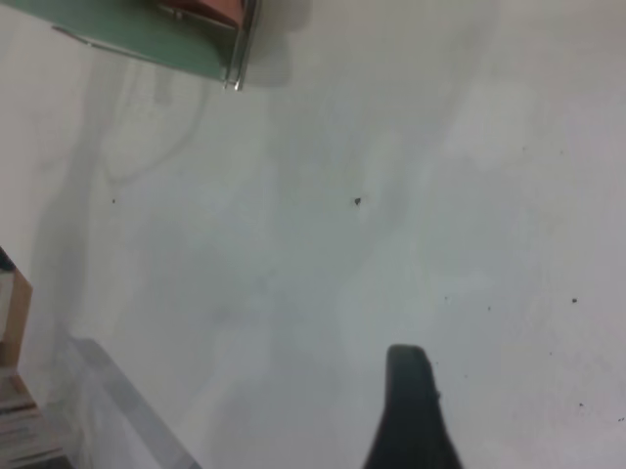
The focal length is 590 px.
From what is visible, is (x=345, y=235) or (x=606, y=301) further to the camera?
(x=345, y=235)

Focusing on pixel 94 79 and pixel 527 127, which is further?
pixel 94 79

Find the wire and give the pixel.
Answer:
(240, 44)

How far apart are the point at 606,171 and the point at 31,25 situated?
65.2 centimetres

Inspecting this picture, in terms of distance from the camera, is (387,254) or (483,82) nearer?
(483,82)

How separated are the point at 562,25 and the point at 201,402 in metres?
0.343

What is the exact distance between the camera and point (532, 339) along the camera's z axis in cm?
27.0

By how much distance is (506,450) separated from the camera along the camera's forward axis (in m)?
0.279

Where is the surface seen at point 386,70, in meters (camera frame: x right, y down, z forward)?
(0.044, -0.093, 0.329)

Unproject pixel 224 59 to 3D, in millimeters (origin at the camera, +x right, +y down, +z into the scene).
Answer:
(-57, -123, 408)

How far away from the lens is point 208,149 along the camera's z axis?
0.444 metres

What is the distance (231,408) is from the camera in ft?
1.390

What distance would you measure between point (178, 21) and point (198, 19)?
18 mm

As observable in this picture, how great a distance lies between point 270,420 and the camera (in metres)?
0.394

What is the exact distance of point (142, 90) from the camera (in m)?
0.512

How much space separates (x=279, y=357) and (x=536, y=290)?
0.179 metres

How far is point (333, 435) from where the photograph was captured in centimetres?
35.5

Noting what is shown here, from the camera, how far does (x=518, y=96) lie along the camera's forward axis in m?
0.276
